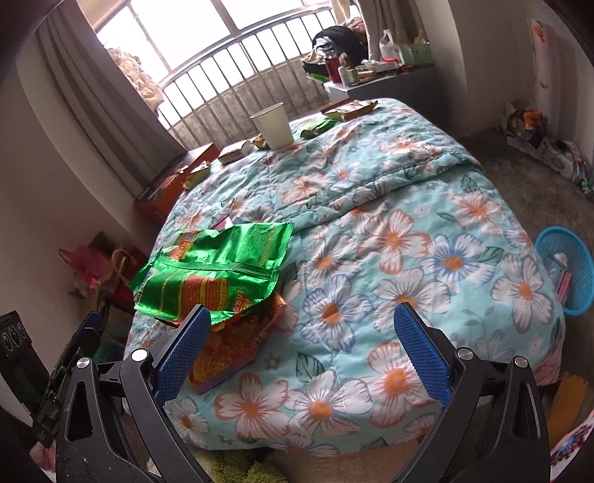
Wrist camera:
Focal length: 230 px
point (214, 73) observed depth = 63.0 in.
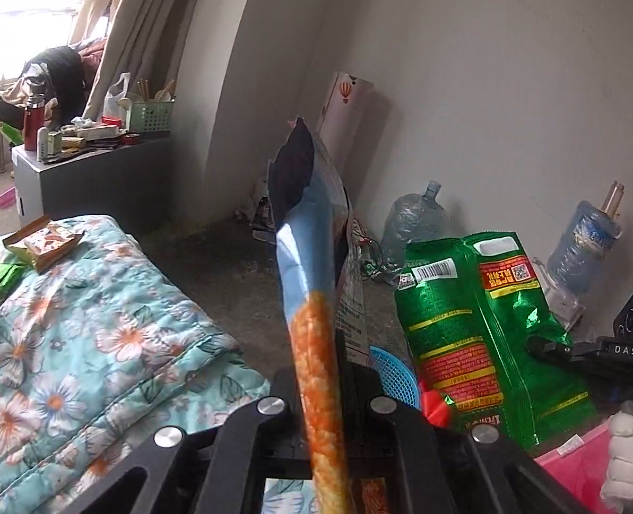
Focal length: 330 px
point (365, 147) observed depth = 60.6 in.
